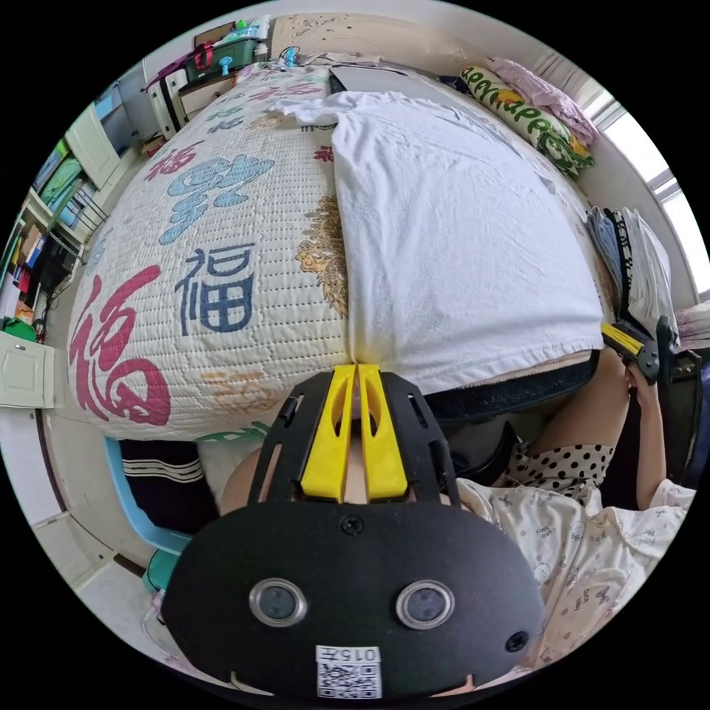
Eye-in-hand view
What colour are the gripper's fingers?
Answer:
The gripper's fingers are yellow.
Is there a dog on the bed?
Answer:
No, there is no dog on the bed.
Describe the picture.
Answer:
A fisheye view shows a white T-shirt laid out on a bed with a patterned quilt, with a person holding grippers beside it.
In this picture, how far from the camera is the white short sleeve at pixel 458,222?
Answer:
11.5 in
